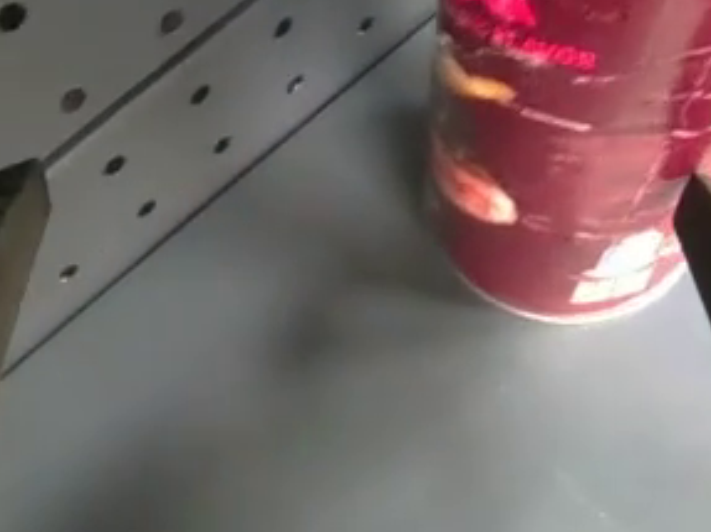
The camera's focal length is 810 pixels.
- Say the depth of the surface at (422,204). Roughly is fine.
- 21 centimetres
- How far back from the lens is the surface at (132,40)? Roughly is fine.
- 15 centimetres
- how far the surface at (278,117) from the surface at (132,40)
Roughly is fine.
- 6 centimetres
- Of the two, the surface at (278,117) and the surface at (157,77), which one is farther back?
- The surface at (278,117)
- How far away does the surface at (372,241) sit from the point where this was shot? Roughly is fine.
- 21 centimetres
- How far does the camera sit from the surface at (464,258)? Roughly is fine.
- 19 centimetres
